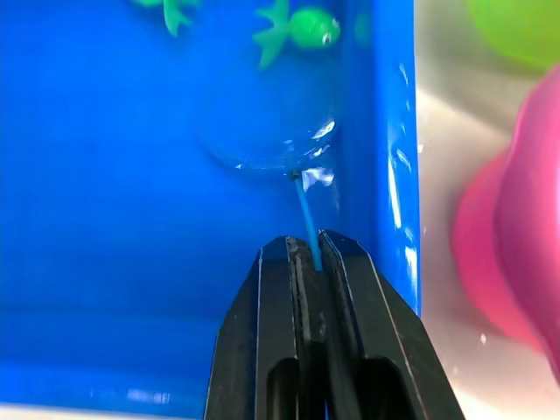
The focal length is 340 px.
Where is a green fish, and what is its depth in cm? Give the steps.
Pixel: (307, 26)
Opposite edges: (253, 39), (329, 14)
Size in pixels = sqrt((329 - 253)^2 + (39 - 14)^2) = 80 px
Actual size: about 3.6 cm
Depth = focal length * actual size / size in pixels = 340 * 3.6 / 80 = 15.3 cm
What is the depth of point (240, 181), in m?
0.143
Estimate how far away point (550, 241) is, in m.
0.079
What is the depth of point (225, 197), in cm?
14.5
